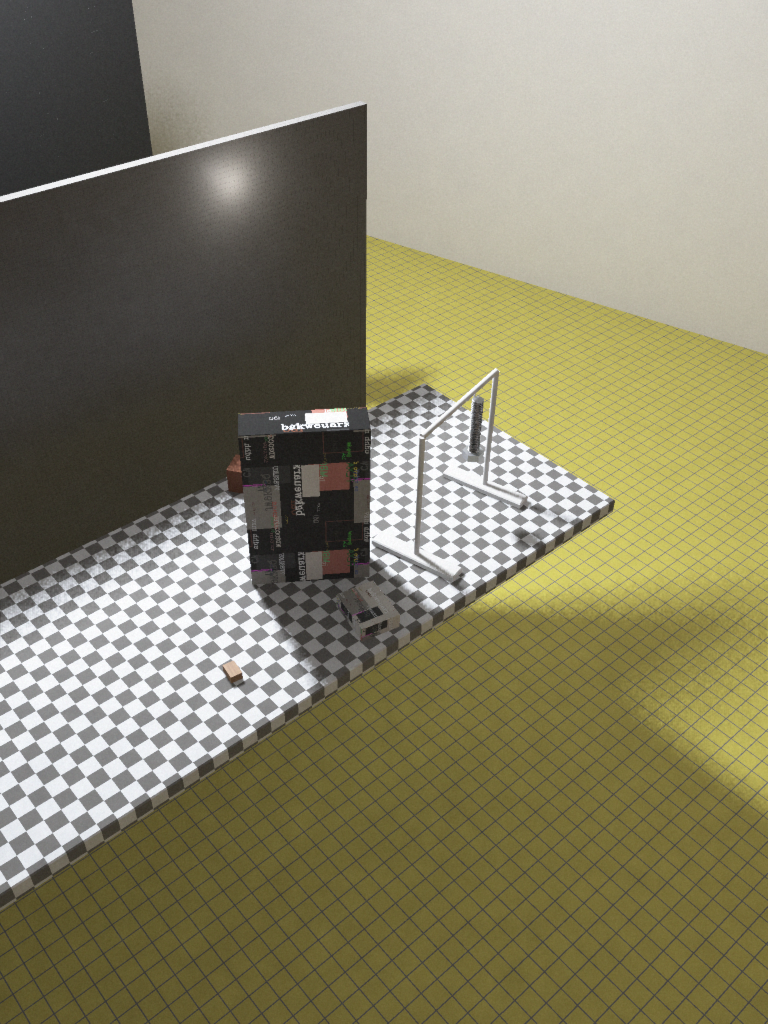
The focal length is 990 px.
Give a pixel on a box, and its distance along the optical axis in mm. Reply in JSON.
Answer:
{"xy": [367, 610], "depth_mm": 1521}

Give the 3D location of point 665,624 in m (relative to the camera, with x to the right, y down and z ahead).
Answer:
(0.767, 0.306, 2.708)

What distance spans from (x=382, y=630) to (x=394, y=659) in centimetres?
109.8

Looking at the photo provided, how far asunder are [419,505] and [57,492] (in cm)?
70.5

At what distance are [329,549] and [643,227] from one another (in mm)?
2737

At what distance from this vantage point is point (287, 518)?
1519 mm

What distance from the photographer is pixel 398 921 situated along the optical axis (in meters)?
2.051

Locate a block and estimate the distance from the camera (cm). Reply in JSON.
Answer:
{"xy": [232, 671], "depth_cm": 144.4}

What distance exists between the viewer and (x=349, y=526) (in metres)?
1.543

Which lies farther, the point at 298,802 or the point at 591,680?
the point at 591,680

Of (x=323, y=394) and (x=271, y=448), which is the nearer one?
(x=271, y=448)

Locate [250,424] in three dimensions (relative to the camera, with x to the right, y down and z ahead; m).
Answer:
(-0.192, -0.126, 1.432)

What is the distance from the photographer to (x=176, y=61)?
4.628m

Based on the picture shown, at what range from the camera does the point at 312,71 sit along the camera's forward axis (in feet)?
13.939

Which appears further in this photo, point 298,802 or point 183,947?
point 298,802

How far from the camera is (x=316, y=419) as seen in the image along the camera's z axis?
144.4cm

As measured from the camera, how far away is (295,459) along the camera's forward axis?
144.8 centimetres

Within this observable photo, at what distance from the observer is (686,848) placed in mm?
2189

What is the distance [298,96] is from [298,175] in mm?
2803
